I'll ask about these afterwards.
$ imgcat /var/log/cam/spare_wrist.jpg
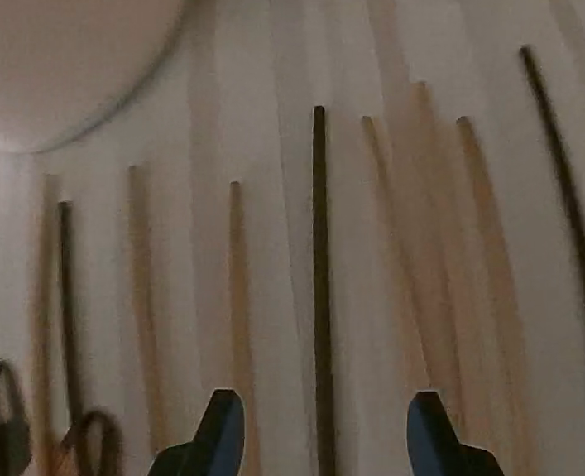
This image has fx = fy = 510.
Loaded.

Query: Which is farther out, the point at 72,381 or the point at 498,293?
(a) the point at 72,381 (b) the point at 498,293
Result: (a) the point at 72,381
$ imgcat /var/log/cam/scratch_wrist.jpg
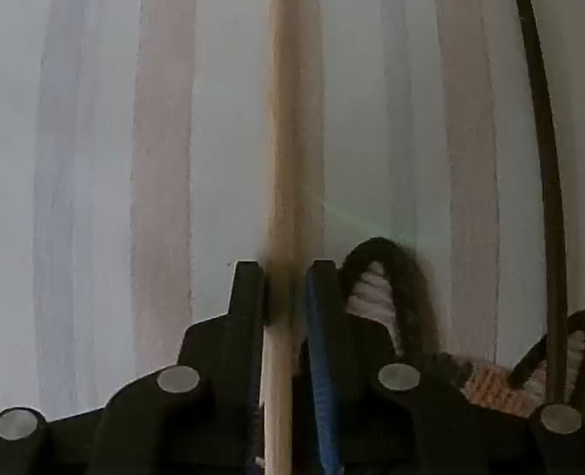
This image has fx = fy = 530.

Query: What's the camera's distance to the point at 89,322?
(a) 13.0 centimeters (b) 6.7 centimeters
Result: (a) 13.0 centimeters
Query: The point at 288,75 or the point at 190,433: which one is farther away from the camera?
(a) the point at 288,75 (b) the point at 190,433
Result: (a) the point at 288,75
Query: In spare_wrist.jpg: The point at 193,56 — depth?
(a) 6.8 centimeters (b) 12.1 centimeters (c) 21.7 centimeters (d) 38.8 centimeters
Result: (c) 21.7 centimeters
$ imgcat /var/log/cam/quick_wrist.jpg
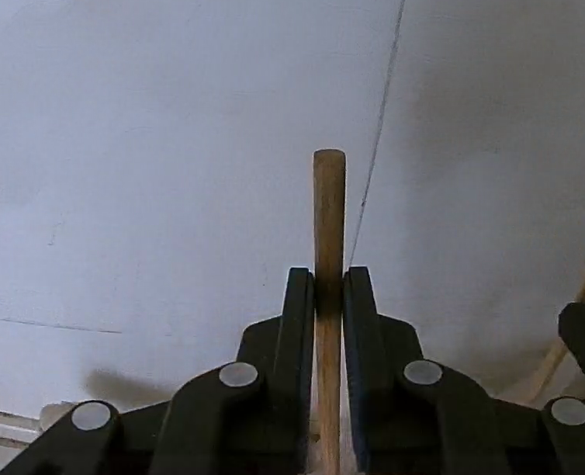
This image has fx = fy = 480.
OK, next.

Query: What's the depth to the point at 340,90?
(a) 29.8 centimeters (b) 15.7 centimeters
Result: (b) 15.7 centimeters
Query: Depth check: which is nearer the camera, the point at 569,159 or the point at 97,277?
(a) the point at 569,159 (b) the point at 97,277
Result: (a) the point at 569,159
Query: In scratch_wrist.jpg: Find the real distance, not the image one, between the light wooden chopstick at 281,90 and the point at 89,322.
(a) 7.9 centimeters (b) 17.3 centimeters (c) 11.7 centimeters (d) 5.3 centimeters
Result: (a) 7.9 centimeters
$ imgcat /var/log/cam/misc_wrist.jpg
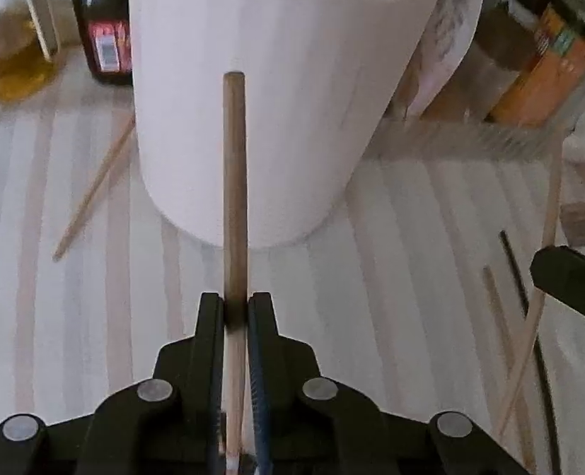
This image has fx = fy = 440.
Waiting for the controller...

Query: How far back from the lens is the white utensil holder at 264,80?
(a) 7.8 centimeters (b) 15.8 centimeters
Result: (b) 15.8 centimeters
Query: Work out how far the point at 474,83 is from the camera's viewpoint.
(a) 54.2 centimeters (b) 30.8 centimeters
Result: (b) 30.8 centimeters
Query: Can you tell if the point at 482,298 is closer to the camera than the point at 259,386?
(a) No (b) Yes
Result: (a) No
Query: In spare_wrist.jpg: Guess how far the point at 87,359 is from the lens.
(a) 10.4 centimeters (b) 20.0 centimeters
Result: (b) 20.0 centimeters
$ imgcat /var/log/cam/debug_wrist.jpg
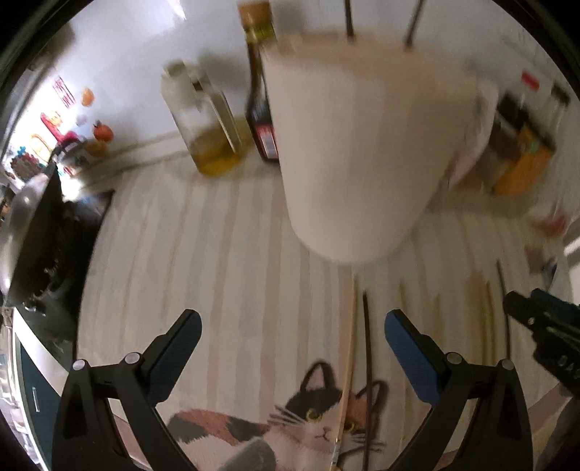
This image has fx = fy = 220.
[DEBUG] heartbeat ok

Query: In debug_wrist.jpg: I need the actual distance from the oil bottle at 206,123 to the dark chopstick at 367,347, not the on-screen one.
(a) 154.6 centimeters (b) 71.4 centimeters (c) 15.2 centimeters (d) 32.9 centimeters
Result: (d) 32.9 centimeters
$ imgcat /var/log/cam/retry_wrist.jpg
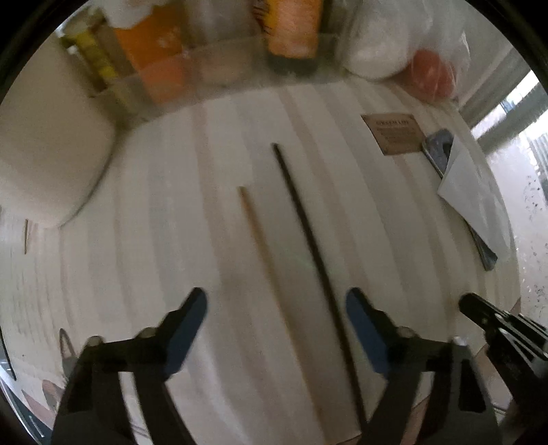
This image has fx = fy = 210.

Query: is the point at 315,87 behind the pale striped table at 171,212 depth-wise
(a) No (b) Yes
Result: (b) Yes
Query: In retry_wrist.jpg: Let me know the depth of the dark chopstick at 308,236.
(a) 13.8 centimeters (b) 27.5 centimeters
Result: (a) 13.8 centimeters
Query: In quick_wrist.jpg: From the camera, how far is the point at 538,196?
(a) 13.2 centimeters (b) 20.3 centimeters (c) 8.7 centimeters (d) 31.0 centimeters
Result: (b) 20.3 centimeters
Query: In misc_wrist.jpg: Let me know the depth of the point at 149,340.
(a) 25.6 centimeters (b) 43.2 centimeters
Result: (a) 25.6 centimeters
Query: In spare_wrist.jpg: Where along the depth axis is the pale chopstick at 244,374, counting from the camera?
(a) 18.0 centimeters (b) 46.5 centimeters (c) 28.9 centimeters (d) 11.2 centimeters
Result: (a) 18.0 centimeters
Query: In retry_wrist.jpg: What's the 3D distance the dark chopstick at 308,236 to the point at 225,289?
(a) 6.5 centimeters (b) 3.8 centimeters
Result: (a) 6.5 centimeters
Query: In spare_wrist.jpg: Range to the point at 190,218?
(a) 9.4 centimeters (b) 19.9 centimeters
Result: (b) 19.9 centimeters
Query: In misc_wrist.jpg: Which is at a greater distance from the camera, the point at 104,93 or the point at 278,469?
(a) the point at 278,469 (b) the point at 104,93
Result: (b) the point at 104,93
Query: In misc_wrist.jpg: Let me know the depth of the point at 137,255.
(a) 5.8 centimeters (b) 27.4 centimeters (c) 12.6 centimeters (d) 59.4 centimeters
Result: (b) 27.4 centimeters
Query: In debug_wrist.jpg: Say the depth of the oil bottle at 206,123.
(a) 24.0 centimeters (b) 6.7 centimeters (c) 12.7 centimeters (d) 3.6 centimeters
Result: (a) 24.0 centimeters
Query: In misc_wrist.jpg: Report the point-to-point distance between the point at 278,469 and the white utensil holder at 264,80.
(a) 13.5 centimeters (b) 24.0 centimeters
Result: (a) 13.5 centimeters
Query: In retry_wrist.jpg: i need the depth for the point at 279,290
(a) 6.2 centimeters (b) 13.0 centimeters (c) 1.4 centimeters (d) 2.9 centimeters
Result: (b) 13.0 centimeters
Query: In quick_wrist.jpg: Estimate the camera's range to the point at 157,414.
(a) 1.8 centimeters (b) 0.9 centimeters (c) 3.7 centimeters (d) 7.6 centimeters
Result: (d) 7.6 centimeters
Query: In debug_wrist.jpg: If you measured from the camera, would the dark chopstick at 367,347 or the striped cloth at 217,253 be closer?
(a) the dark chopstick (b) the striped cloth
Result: (a) the dark chopstick
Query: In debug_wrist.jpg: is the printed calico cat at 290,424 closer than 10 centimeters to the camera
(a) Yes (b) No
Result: (b) No
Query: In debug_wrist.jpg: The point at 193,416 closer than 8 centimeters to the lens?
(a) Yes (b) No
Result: (b) No
